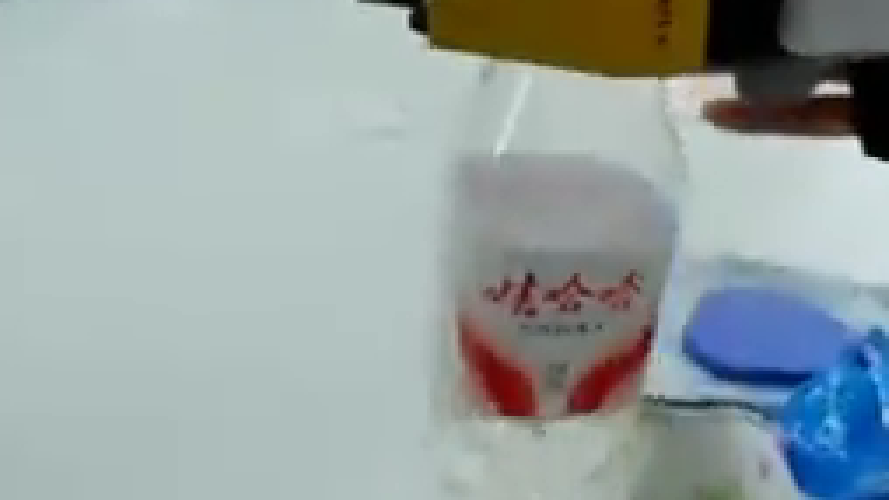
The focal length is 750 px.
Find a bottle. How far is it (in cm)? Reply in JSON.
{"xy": [572, 162], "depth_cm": 14.4}
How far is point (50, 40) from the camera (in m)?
0.634
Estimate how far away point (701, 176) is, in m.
0.563
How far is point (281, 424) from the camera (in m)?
0.291
